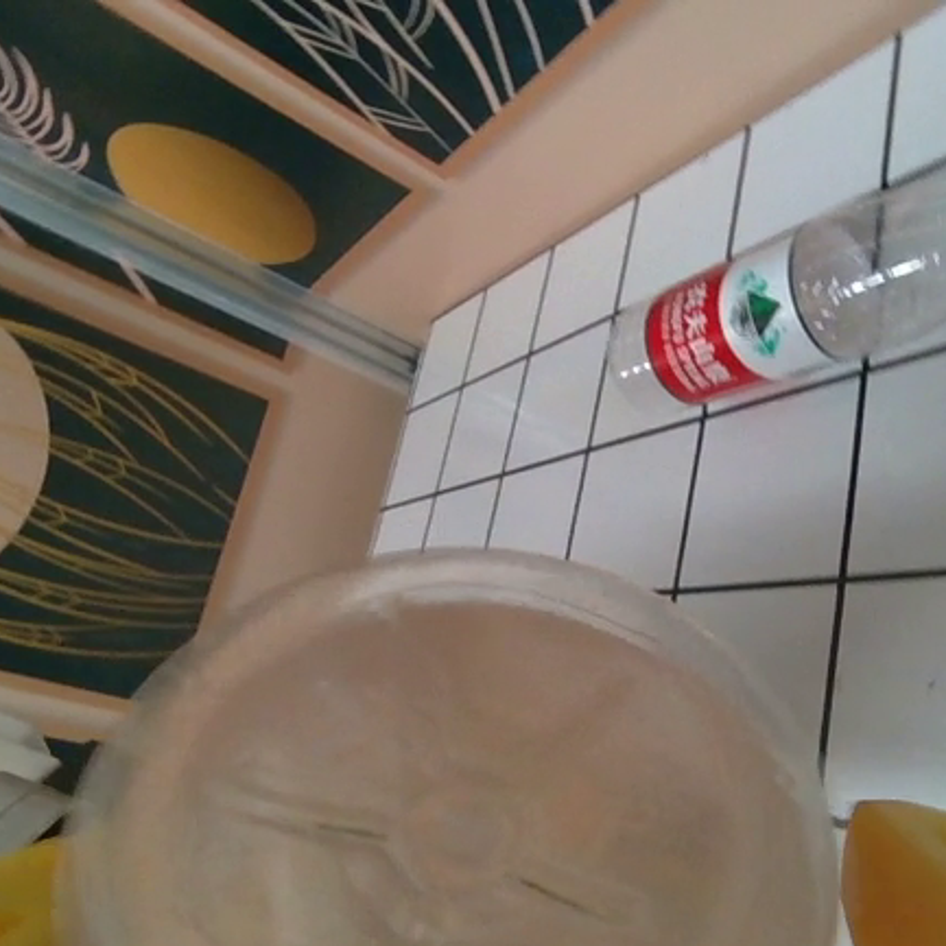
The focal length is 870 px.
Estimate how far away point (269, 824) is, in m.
0.09
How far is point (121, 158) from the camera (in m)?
0.71
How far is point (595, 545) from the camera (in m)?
0.52
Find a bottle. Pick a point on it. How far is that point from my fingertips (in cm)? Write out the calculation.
Where the fingertips would meet: pixel (523, 851), depth ≈ 9.3 cm
Bottle: pixel (850, 285), depth ≈ 37.5 cm
Ahead = object depth − fingertip depth = 37.5 − 9.3 = 28.2 cm
Right of the fingertips ≈ 14.9 cm
Down from the fingertips ≈ -14.3 cm
Straight-line distance = √(ahead² + right² + down²) = √(28.2² + 14.9² + (-14.3)²) = 35.0 cm
